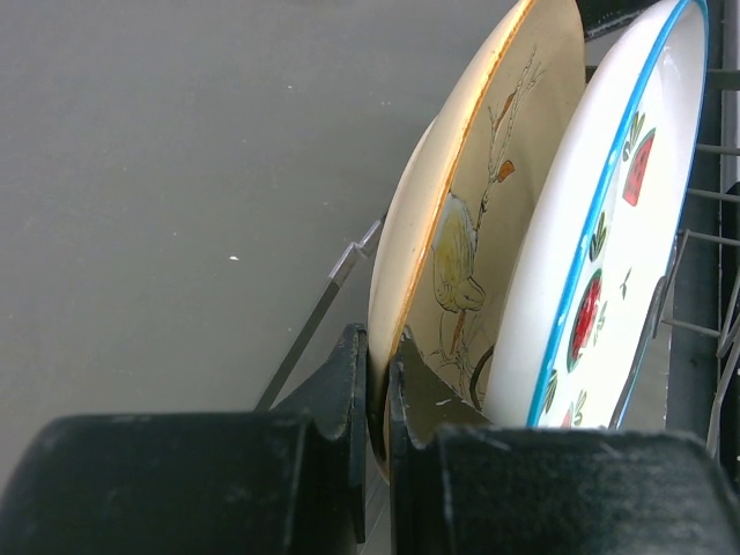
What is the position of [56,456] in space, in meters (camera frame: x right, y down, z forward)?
(-0.023, 0.013, 0.033)

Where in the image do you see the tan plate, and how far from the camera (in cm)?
(486, 231), 17.9 cm

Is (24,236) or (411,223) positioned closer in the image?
(411,223)

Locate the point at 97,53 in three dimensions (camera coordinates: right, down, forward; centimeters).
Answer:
(-26.3, -21.2, 42.2)

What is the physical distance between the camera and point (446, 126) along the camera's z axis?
12.3 cm

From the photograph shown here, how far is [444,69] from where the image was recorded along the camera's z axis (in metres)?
0.400

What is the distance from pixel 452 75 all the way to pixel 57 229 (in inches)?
13.63

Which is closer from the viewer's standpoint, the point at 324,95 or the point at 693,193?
the point at 693,193

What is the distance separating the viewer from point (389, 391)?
0.316ft

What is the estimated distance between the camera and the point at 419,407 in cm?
8.1

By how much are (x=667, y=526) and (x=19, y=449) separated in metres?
0.354

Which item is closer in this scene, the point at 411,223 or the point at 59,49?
the point at 411,223

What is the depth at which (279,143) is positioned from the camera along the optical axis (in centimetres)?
37.0

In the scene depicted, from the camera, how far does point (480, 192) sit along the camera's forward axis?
0.566ft

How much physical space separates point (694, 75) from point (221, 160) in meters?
0.314

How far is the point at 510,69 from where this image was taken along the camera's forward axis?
6.25 inches

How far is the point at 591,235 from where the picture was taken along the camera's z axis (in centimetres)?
10.8

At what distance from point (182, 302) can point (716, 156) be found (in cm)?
42.0

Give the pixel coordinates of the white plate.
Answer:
(630, 220)
